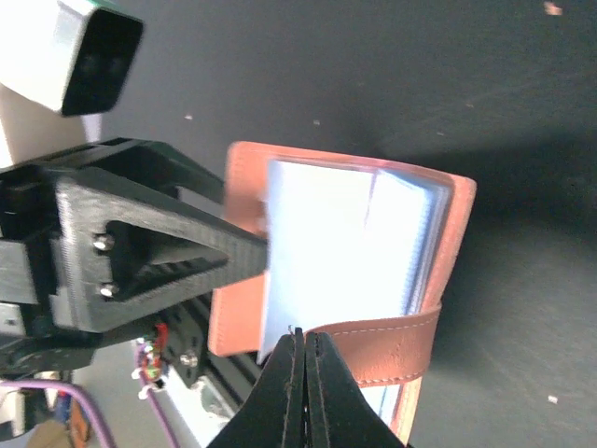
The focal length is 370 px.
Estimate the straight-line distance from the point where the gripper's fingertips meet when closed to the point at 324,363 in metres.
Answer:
0.022

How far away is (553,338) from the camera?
0.449ft

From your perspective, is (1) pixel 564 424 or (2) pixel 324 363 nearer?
(2) pixel 324 363

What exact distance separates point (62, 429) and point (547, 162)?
3.127ft

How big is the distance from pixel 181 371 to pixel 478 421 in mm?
263

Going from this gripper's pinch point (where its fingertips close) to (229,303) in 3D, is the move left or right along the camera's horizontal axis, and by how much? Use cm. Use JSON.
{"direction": "left", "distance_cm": 3.5}

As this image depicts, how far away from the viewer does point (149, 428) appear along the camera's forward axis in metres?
0.425

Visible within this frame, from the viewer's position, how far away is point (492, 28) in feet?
0.477

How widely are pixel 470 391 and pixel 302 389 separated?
0.128 meters

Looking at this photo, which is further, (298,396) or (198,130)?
(198,130)

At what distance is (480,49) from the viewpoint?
5.87 inches

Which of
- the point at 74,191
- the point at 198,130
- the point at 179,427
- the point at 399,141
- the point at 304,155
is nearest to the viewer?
the point at 74,191

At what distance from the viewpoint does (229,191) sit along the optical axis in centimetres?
16.6

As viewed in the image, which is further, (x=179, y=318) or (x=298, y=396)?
(x=179, y=318)

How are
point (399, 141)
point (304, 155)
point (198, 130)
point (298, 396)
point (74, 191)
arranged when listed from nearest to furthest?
1. point (298, 396)
2. point (74, 191)
3. point (304, 155)
4. point (399, 141)
5. point (198, 130)

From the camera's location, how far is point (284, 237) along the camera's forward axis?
0.160 meters

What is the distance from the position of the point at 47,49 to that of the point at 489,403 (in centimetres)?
22.3

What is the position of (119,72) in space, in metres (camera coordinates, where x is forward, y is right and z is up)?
(0.161, -0.078, 0.068)

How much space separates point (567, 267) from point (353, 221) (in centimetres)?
8.0

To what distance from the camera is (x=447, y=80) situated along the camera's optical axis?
16.0 centimetres

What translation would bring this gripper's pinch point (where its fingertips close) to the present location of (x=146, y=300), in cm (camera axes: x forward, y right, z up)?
(5.4, -6.4, 0.3)

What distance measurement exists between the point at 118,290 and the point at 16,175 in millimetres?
57

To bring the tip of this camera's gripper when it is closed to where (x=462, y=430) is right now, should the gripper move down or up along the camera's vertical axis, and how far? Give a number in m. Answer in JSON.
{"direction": "down", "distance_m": 0.060}

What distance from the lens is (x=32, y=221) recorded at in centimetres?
13.8

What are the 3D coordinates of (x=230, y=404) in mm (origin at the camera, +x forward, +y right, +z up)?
(294, -52, -145)

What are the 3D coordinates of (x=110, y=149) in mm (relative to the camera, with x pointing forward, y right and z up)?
(169, -86, 35)

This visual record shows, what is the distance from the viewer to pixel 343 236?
5.48 inches
